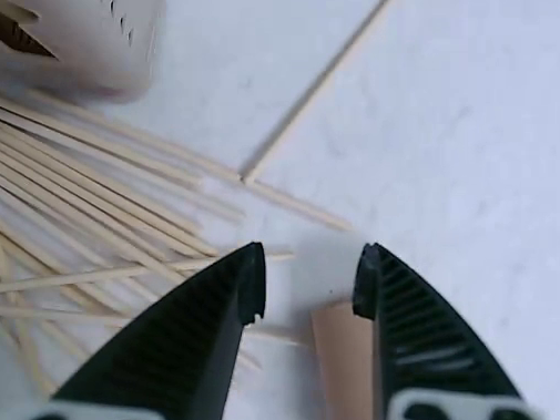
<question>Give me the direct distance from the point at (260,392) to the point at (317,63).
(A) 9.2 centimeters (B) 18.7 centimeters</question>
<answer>(B)</answer>
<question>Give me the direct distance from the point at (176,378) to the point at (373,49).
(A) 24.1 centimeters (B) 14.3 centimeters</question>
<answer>(A)</answer>
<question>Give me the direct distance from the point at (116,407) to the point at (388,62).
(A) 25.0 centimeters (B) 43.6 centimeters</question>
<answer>(A)</answer>
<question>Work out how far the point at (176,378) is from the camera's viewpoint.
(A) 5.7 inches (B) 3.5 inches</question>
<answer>(B)</answer>
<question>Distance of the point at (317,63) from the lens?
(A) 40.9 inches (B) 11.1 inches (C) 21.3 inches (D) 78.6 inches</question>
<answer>(B)</answer>
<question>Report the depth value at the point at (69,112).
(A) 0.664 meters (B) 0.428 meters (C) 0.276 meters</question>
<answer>(C)</answer>
